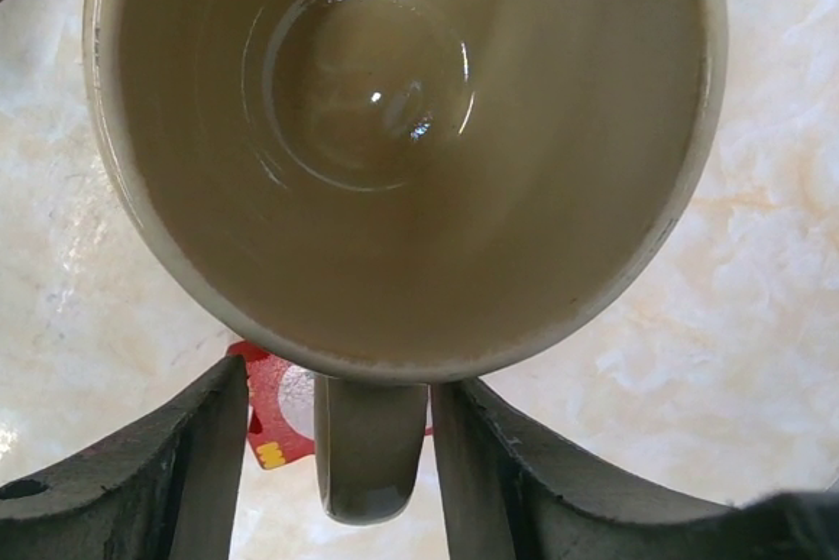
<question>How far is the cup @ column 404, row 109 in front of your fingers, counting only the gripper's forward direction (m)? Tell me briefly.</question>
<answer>0.055 meters ahead.</answer>
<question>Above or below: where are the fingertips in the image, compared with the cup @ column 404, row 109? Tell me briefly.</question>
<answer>In the image, the fingertips are below the cup @ column 404, row 109.</answer>
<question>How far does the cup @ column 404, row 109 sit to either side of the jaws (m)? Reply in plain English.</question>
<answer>0.016 meters right to line up with the cup @ column 404, row 109.</answer>
